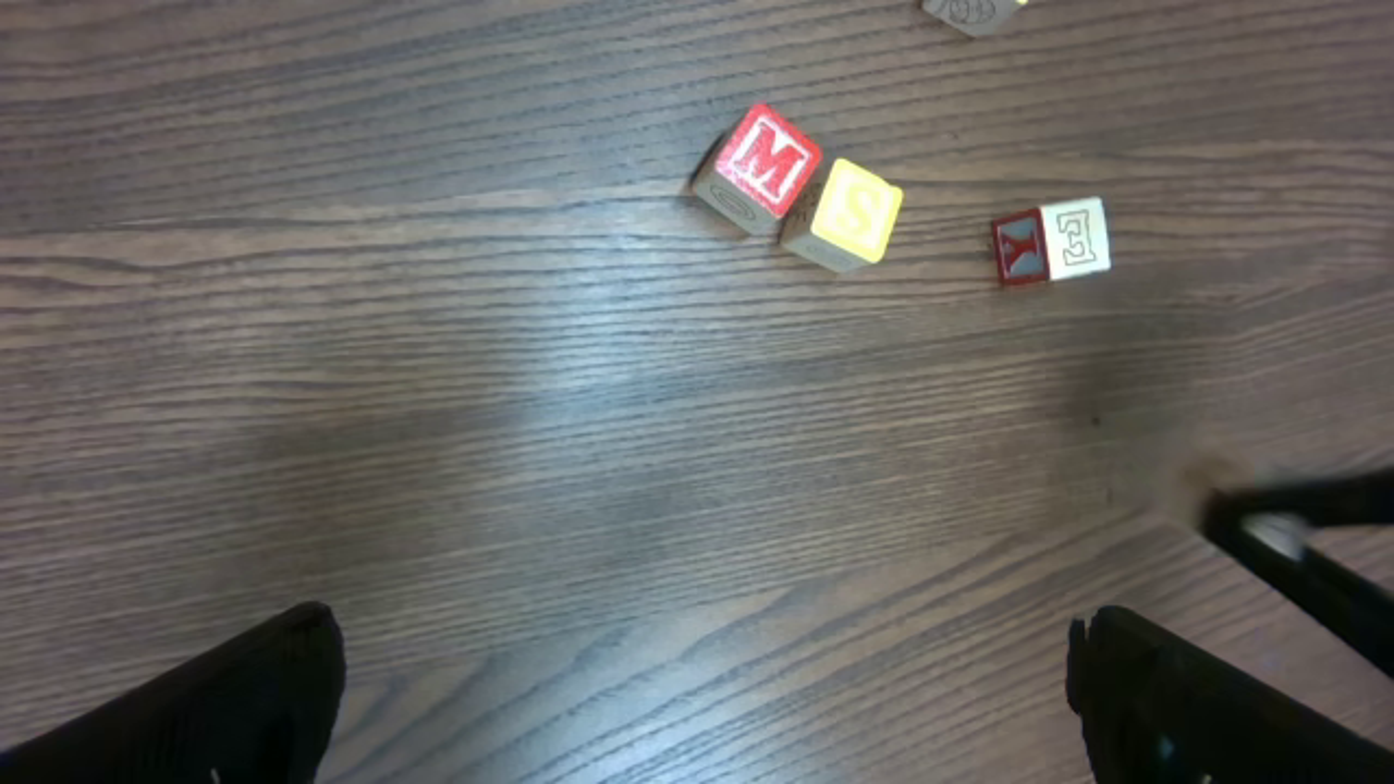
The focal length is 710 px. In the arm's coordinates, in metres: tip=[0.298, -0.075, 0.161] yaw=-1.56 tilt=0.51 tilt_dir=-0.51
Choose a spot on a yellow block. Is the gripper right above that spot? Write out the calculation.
Yellow block: at (859, 205)
Going straight down, the gripper lands at: (573, 476)
Offset right in the picture ≈ 0.098 m
Offset up in the picture ≈ 0.099 m
Picture right, in the arm's axes = (cos(yaw), sin(yaw)) = (cos(-1.56), sin(-1.56)) = (0.011, -1.000)
Picture up, in the arm's axes = (-sin(yaw), cos(yaw)) = (1.000, 0.011)
Move = offset right × picture right + offset up × picture up = 0.098 × (0.011, -1.000) + 0.099 × (1.000, 0.011) = (0.100, -0.097) m
Target = tip + move = (0.298, -0.075) + (0.100, -0.097) = (0.398, -0.172) m
Distance to move = √(0.100² + (-0.097)²) = 0.139 m
Lined up (within 0.02 m)? 0.139 ≥ 0.02, so no
